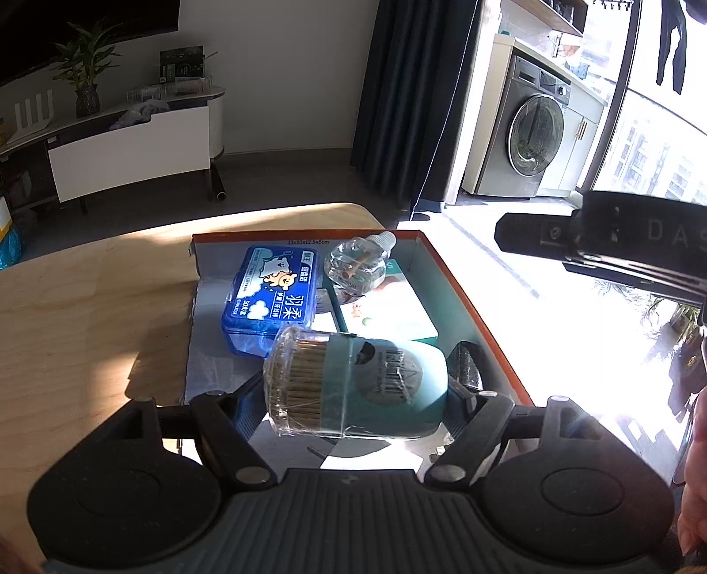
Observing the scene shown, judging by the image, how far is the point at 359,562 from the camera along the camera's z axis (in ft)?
0.12

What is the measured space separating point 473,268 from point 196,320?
986 millimetres

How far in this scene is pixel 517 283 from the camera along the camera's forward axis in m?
1.06

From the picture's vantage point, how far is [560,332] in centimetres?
90.5

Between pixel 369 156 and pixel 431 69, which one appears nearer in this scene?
pixel 431 69

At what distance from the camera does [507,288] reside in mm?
1018

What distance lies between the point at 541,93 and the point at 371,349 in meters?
1.78

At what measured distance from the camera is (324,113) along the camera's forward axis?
4.522 feet

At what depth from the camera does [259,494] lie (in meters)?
0.05

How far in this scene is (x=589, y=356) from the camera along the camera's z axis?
84.7 centimetres

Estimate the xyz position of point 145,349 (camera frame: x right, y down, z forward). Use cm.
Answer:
(-16.5, 3.7, 22.5)

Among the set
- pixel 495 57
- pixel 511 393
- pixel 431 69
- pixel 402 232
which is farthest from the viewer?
pixel 495 57

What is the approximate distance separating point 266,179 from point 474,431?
1439 millimetres

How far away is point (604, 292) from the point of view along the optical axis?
1.16m

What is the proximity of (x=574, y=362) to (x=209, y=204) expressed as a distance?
4.460 ft

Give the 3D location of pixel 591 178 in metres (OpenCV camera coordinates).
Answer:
(1.790, -0.930, 1.860)

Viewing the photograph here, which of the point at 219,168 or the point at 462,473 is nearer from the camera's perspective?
the point at 462,473
